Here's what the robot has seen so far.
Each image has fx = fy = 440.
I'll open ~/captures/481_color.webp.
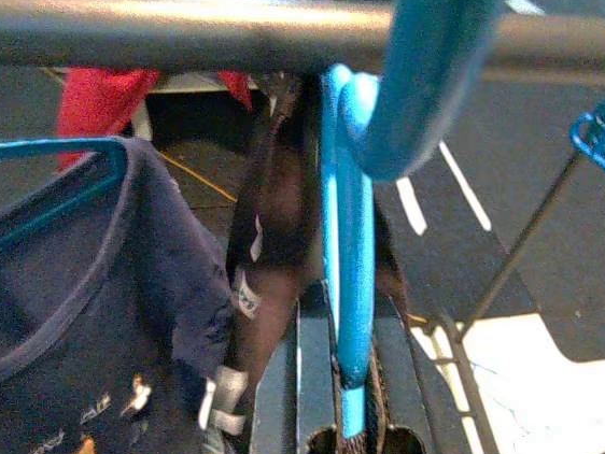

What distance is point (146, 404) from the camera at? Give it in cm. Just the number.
38.7
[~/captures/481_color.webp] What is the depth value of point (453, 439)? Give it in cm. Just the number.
6.7
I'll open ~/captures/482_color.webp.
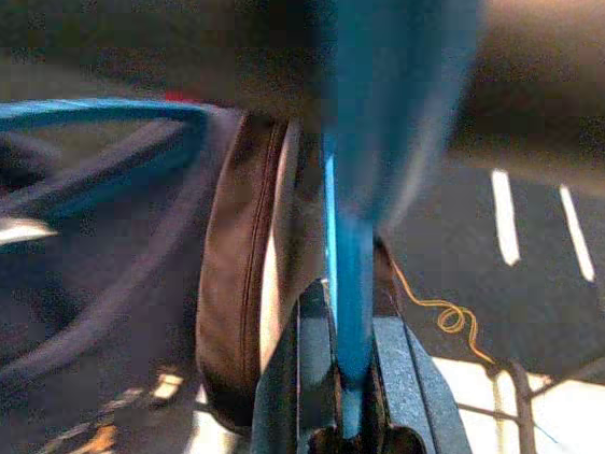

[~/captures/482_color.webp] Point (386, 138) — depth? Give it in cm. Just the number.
7.1
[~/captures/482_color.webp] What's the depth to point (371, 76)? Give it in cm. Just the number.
6.9
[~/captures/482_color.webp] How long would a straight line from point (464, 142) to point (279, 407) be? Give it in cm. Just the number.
5.7
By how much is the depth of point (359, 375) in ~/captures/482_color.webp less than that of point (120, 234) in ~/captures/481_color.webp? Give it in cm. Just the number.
21.5
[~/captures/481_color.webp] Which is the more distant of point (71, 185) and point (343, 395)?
point (71, 185)
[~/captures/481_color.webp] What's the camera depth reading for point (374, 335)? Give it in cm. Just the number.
8.2
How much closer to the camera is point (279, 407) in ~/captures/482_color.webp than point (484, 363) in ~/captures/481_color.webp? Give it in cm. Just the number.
89.0
